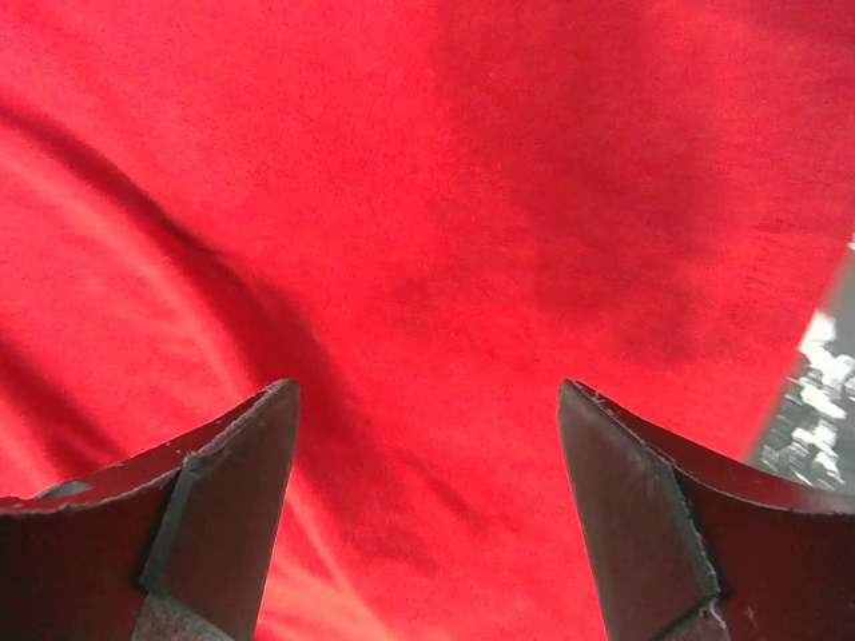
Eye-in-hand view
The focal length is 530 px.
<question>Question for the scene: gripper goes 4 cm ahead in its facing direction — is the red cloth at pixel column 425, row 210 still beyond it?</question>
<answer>Yes</answer>
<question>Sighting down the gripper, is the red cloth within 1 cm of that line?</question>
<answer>No</answer>
